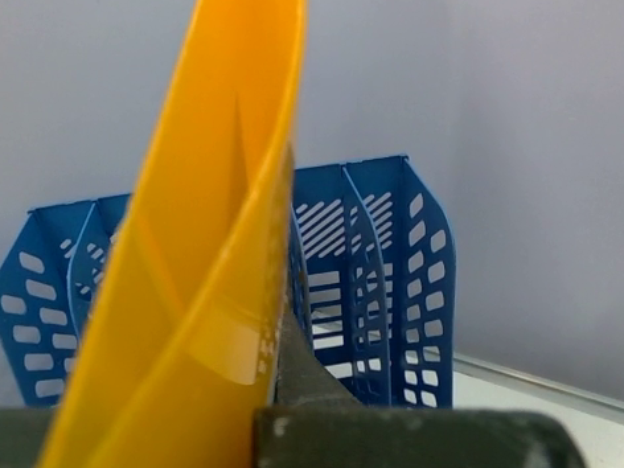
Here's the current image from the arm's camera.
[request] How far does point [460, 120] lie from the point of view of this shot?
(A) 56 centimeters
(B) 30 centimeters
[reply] (A)
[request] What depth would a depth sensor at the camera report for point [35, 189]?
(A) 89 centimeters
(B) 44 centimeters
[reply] (B)
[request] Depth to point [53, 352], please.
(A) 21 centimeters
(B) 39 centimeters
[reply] (B)
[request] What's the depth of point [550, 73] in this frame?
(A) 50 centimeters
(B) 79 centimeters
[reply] (A)
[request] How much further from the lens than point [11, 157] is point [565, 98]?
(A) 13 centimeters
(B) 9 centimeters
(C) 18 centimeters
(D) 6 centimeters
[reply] (B)
